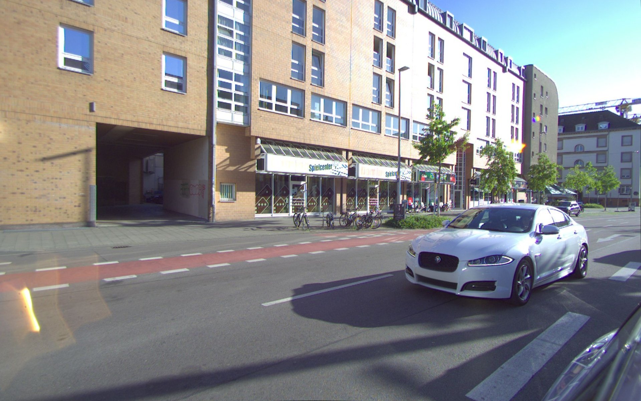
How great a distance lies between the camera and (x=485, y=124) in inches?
1504

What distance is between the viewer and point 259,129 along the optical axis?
1919 cm

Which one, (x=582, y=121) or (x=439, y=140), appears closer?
(x=439, y=140)

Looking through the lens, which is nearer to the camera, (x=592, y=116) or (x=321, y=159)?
(x=321, y=159)

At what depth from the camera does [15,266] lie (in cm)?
714

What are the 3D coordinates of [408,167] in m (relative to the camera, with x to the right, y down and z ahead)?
(7.70, -2.34, 27.80)

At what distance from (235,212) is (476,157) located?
29.1m

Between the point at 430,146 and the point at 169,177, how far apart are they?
17324 millimetres

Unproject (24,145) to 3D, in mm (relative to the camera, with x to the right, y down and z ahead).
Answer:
(-11094, -1870, 12615)

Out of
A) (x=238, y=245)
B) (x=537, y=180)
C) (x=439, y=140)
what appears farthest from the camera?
(x=537, y=180)

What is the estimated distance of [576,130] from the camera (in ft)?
233

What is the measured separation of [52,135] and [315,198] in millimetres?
14664

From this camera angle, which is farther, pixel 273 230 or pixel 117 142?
pixel 117 142

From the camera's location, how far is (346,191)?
2510 centimetres

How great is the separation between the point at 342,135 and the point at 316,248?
1479cm

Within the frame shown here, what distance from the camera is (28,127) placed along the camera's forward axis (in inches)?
499

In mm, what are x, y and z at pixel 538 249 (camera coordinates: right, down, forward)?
(3322, 762, 4957)

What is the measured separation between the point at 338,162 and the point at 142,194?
19.6 metres

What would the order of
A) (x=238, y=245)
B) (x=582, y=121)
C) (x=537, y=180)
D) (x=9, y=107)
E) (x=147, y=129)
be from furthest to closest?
(x=582, y=121) → (x=537, y=180) → (x=147, y=129) → (x=9, y=107) → (x=238, y=245)

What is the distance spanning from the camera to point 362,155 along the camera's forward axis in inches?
1135

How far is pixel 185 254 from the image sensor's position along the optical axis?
879 cm

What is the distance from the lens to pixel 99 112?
558 inches

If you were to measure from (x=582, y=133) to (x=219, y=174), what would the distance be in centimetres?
8178
